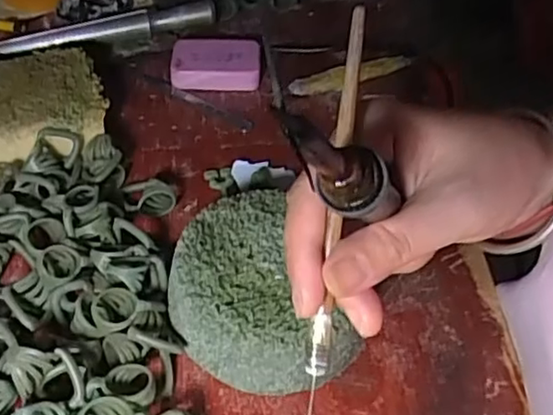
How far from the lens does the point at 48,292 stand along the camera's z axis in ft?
1.125

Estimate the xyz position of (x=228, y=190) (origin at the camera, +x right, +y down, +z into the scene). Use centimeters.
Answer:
(-3.3, -1.2, 42.5)

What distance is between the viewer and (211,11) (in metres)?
0.544

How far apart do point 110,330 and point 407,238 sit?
0.168m

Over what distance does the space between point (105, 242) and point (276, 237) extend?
104mm

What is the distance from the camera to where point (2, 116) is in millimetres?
395

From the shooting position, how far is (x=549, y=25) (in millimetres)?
1906

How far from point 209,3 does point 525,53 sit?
1494 mm

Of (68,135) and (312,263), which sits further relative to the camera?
(68,135)

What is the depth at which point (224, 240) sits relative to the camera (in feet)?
1.120

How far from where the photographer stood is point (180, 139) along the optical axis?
458 mm

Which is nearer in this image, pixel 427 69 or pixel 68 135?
pixel 68 135

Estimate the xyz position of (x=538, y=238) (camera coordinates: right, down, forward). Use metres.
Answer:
(0.114, 0.013, 0.296)

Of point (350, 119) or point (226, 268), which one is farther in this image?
point (226, 268)

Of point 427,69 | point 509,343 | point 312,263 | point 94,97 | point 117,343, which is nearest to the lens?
point 312,263

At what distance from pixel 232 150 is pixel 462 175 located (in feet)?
0.749

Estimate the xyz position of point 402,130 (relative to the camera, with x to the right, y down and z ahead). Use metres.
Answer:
(0.050, -0.032, 0.260)

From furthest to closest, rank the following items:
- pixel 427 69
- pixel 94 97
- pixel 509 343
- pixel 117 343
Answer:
pixel 427 69
pixel 94 97
pixel 509 343
pixel 117 343

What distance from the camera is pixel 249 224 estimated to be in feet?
1.144

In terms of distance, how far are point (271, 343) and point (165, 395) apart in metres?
0.066

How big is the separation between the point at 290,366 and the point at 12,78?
0.280 m

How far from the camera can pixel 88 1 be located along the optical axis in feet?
1.813

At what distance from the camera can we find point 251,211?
14.02 inches
